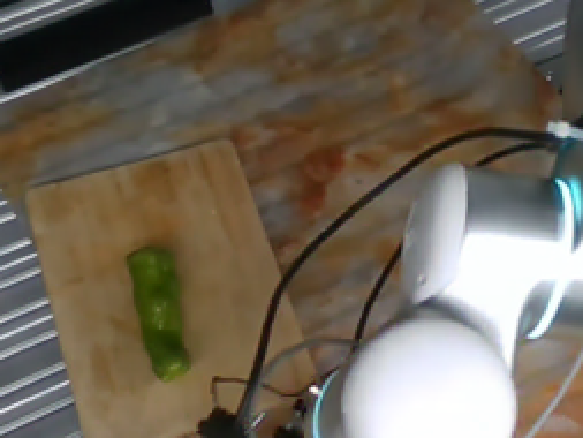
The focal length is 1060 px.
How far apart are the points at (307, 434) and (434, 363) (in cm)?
18.9
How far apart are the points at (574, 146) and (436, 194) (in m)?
0.09
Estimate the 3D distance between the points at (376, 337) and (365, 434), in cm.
4.9
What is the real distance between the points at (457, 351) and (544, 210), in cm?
12.8
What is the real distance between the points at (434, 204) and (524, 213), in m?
0.05
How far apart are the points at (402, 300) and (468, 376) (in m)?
0.07
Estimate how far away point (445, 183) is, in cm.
60.8
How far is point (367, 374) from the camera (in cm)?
52.1
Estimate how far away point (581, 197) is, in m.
0.62
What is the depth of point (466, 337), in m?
0.53
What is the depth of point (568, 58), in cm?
60.9
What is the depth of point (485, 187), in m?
0.61
